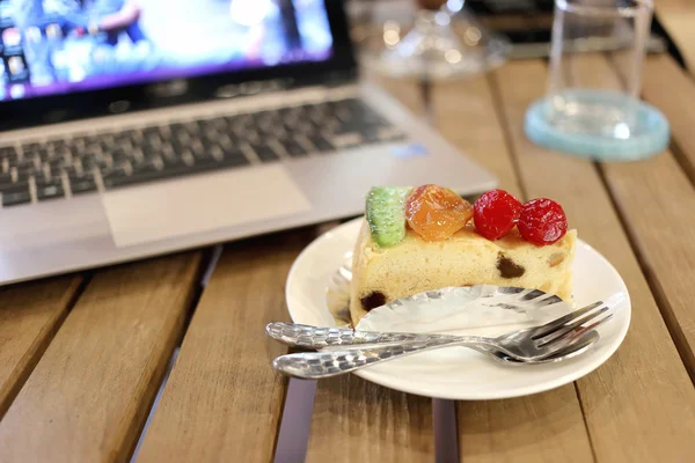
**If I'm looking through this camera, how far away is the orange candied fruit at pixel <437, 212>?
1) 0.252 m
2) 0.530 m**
2

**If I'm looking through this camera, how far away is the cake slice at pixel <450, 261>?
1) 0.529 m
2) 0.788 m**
1

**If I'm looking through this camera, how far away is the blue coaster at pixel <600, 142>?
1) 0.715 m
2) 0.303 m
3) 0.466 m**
1

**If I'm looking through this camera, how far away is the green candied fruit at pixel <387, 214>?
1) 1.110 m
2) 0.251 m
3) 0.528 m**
3

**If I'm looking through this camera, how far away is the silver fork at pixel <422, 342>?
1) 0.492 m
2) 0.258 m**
1

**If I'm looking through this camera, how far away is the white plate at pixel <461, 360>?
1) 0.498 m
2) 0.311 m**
1

